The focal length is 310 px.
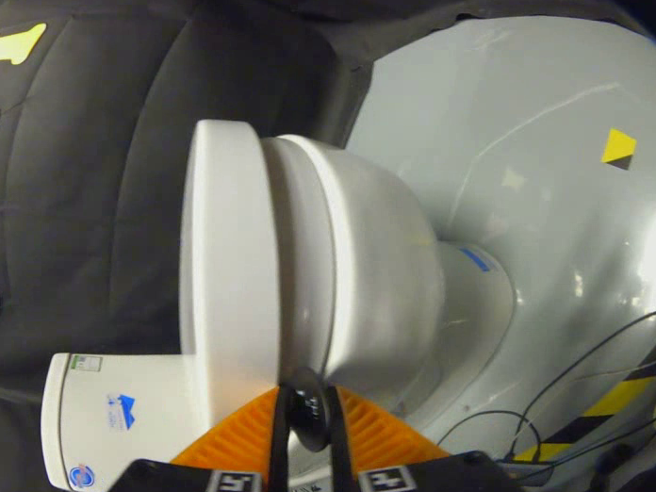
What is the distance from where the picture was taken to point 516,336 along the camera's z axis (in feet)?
1.199

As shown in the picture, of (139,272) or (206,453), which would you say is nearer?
(206,453)

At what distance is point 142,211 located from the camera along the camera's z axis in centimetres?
73.2

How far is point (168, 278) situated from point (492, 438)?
0.935 meters

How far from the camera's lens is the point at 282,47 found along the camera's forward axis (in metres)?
0.708

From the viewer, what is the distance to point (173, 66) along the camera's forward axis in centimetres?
59.3

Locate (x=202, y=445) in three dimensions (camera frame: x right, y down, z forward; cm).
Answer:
(-4.4, 8.1, 8.1)

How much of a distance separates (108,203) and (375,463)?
0.875 m

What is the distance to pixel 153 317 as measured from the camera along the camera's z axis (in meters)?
0.877

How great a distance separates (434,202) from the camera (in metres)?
0.563

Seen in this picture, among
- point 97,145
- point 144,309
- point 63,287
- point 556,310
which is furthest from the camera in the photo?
point 144,309

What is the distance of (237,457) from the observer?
0.250ft

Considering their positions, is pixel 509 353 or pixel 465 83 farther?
pixel 465 83

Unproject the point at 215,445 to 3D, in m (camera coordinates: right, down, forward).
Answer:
(-0.039, 0.081, 0.082)

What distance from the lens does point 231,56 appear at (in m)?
0.653

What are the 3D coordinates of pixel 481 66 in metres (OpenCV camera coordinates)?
(0.305, -0.407, 0.450)

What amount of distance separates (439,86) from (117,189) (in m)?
0.831

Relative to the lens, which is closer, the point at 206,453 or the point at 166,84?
the point at 206,453

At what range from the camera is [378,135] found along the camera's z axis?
737 mm

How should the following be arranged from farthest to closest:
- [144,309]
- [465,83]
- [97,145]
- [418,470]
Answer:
1. [144,309]
2. [97,145]
3. [465,83]
4. [418,470]

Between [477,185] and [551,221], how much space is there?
0.521 ft

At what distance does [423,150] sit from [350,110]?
42.0 cm

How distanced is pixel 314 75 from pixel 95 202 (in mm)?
745
